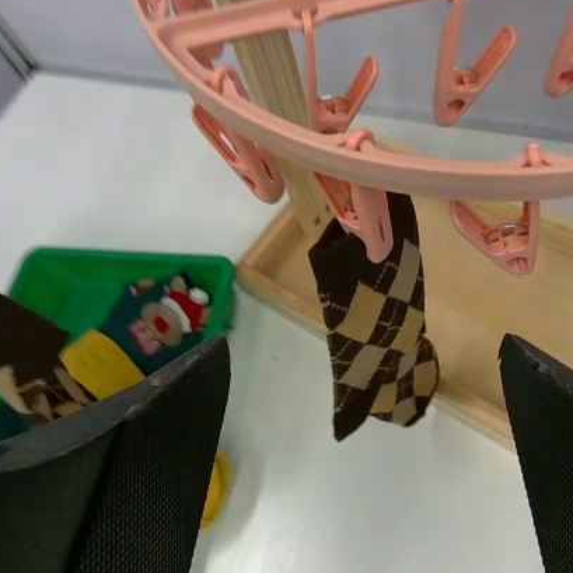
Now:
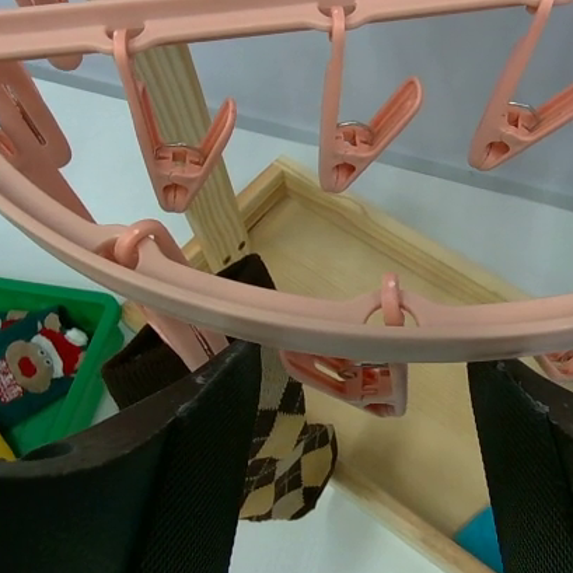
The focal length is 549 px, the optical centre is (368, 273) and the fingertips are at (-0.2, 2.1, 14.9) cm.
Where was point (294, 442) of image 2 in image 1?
[415, 340]
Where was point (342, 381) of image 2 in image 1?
[489, 242]
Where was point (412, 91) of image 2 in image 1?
[507, 36]
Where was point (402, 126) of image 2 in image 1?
[500, 65]
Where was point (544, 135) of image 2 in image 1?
out of view
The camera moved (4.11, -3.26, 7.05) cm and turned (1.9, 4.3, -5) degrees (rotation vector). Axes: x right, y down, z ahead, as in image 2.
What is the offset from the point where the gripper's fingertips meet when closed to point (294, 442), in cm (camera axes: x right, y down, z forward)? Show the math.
Same point in image 1: (415, 340)
Lens distortion: small
Corrected for the turn = (415, 340) rotated by (-1.9, -4.3, 5) degrees = (367, 360)
Disparity in y = 360 − 442 = -82 px
Pixels from centre = 360 − 273 = 87 px
Depth = (focal length × move down − pixels from centre × move ahead) / disparity = (549 × (-3.26) − 87 × 7.05) / (-82) = (-1789.74 − 613.35) / (-82) = -2403.09 / (-82) = 29.3 cm
Right of the camera = (x − centre x) × depth / focal length = (294 − 368) × 29.3 / 549 = -3.9 cm
Down from the camera = (y − centre y) × depth / focal length = (442 − 273) × 29.3 / 549 = 9.0 cm
From the fingertips = (right, down, depth) − fingertips = (-3.9, 9.0, 29.3) − (-0.2, 2.1, 14.9) = (-3.7, 6.9, 14.4) cm
Between the fingers? no
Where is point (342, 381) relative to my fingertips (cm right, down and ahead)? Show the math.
Same point in image 1: (489, 242)
Lens distortion: small
Corrected for the turn = (489, 242) rotated by (-1.9, -4.3, 5) degrees = (448, 269)
Disparity in y = 269 − 381 = -112 px
Pixels from centre = 269 − 273 = -4 px
Depth = (focal length × move down − pixels from centre × move ahead) / disparity = (549 × (-3.26) − (-4) × 7.05) / (-112) = (-1789.74 − (-28.2)) / (-112) = -1761.54 / (-112) = 15.7 cm
Right of the camera = (x − centre x) × depth / focal length = (342 − 368) × 15.7 / 549 = -0.7 cm
Down from the camera = (y − centre y) × depth / focal length = (381 − 273) × 15.7 / 549 = 3.1 cm
From the fingertips = (right, down, depth) − fingertips = (-0.7, 3.1, 15.7) − (-0.2, 2.1, 14.9) = (-0.5, 1.0, 0.8) cm
Between the fingers? maybe
